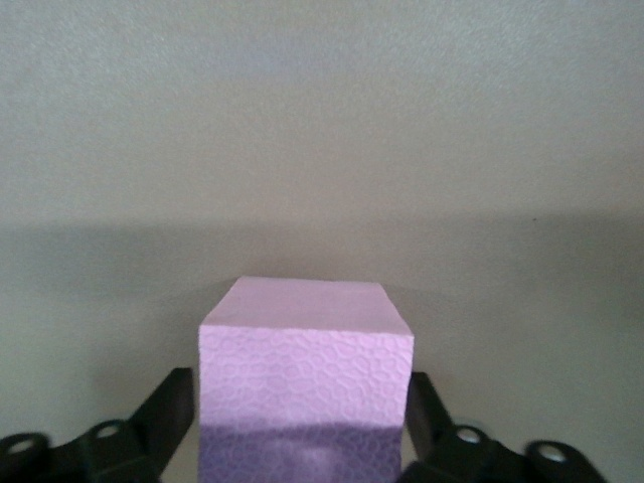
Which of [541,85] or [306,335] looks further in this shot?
[541,85]

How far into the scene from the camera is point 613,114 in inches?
5.84

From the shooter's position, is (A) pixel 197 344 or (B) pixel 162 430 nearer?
(B) pixel 162 430

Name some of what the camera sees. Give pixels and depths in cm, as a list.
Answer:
- table [322,131]: 15.0 cm
- pink block [305,378]: 11.2 cm

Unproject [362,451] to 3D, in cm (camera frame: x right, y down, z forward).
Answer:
(1.1, 6.1, 11.6)

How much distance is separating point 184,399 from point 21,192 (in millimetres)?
107

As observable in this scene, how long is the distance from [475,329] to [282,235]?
95mm

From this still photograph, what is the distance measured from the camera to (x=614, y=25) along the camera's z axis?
0.459 ft

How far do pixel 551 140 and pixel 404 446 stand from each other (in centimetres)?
14.8

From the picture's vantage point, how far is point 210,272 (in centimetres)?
16.6

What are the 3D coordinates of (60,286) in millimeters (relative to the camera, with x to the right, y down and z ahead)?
(-115, 18, 168)

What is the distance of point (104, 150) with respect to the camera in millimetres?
152

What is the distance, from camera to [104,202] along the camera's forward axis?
0.158 metres

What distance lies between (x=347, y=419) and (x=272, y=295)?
5.0 cm

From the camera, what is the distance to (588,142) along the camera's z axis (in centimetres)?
15.1

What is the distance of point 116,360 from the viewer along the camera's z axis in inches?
7.03

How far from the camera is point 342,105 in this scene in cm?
14.7

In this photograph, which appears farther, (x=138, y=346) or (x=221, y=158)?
(x=138, y=346)
